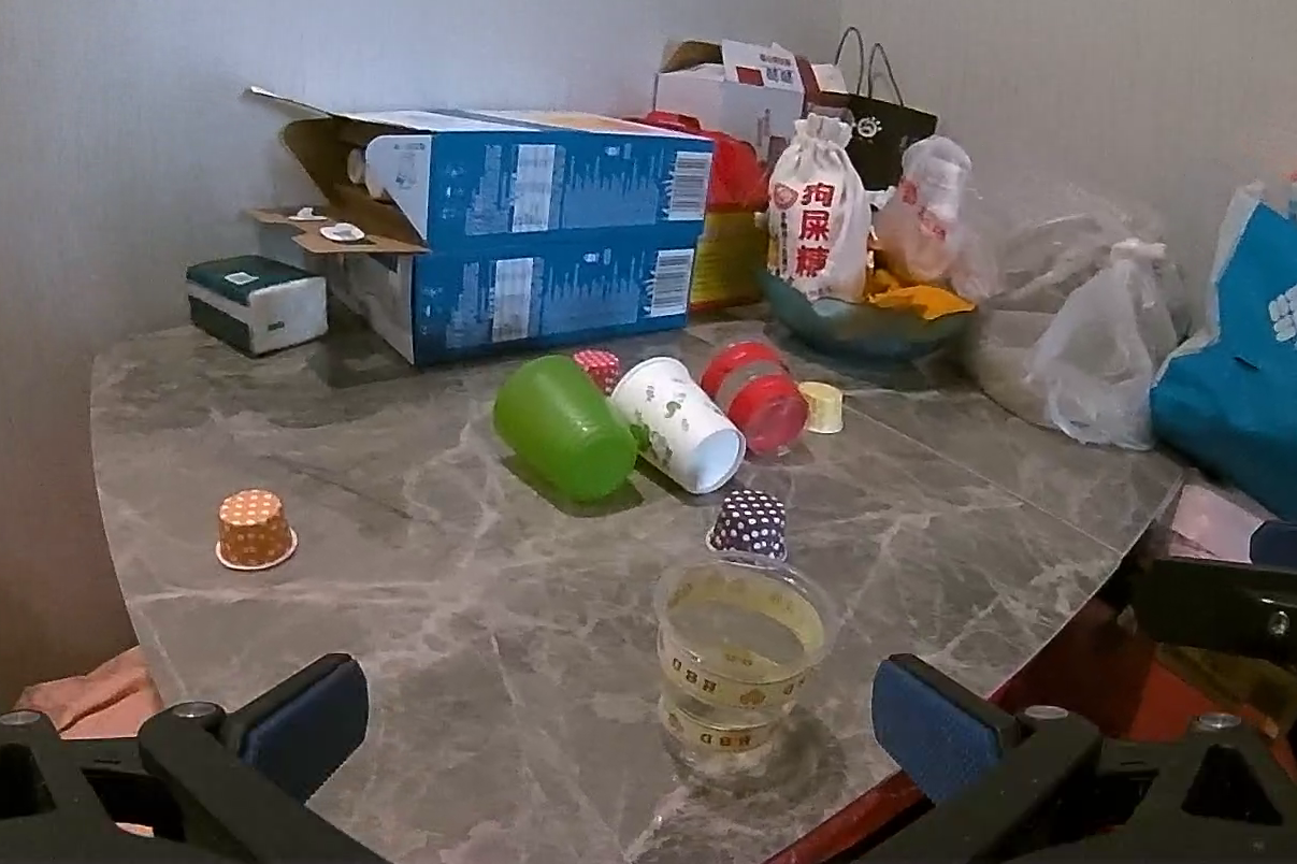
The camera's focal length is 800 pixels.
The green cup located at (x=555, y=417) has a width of 6.5 cm.
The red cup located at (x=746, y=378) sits 57.8 cm from the camera.
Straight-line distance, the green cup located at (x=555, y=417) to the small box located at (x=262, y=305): 34.4 cm.
